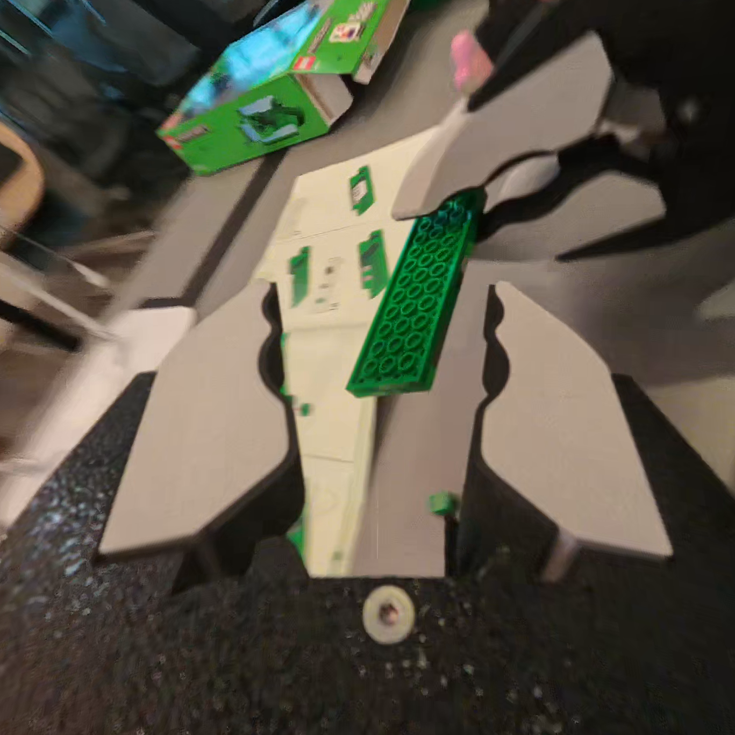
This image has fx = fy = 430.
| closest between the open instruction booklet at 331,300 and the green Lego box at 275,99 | the open instruction booklet |
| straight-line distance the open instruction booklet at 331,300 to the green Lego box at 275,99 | 11 in |
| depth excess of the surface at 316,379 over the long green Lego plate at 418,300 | 5 in |
